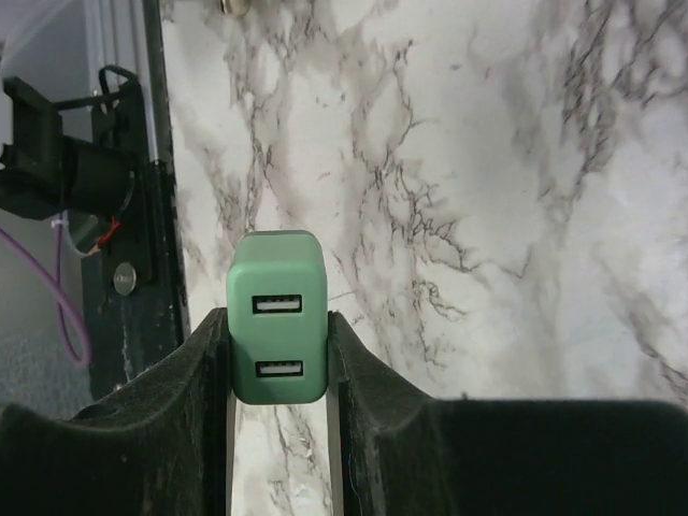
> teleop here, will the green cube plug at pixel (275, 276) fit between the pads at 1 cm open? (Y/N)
N
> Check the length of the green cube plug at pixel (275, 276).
4.8 cm
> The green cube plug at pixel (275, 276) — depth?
11.9 cm
